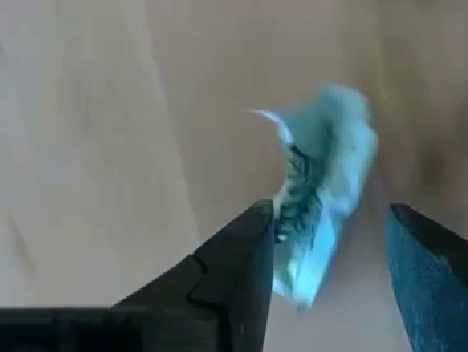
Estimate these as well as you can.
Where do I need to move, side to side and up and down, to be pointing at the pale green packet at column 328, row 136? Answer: left 0.003 meters, then up 0.025 meters
